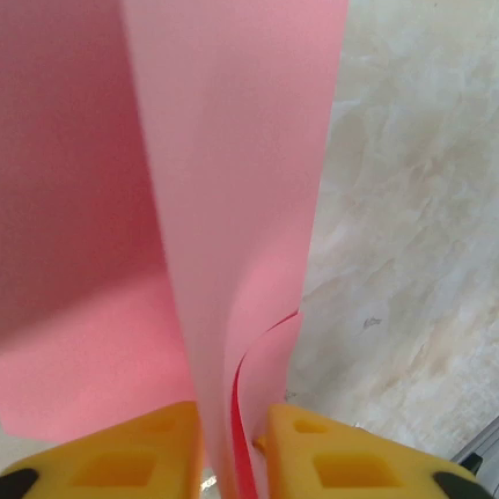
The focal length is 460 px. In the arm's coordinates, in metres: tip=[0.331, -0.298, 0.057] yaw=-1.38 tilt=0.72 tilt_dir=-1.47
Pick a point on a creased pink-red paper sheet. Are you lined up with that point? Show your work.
Creased pink-red paper sheet: at (48, 132)
Spot straight below the gripper: (137, 331)
Gap right in the picture ≈ -0.013 m
Gap up in the picture ≈ 0.053 m
Picture right, in the arm's axes = (cos(yaw), sin(yaw)) = (cos(-1.38), sin(-1.38)) = (0.190, -0.982)
Picture up, in the arm's axes = (-sin(yaw), cos(yaw)) = (0.982, 0.190)
Move = gap right × picture right + gap up × picture up = -0.013 × (0.190, -0.982) + 0.053 × (0.982, 0.190) = (0.050, 0.023) m
Goal = tip + move = (0.331, -0.298) + (0.050, 0.023) = (0.381, -0.275) m
Distance to move = √(0.050² + 0.023²) = 0.055 m
Lined up (within 0.02 m)? 0.055 ≥ 0.02, so no
